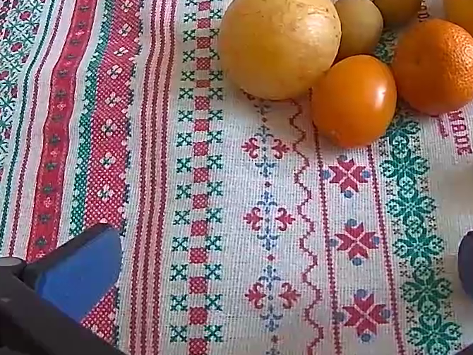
Which side of the small orange tomato at (354, 94), right or left in the image, would need padding to protect it from a sideways knock against the small orange fruit at (437, 63)?

right

Would pulling the cloth at (1, 75) to the left bring it closer to the centre of the photo?

no

To centre the cloth at (1, 75) in a zoomed-in view, which direction should the image itself be dragged, right or left?

right

Would the small orange fruit at (437, 63) have to shift left in the image to move horizontally toward the small orange tomato at (354, 94)?

yes

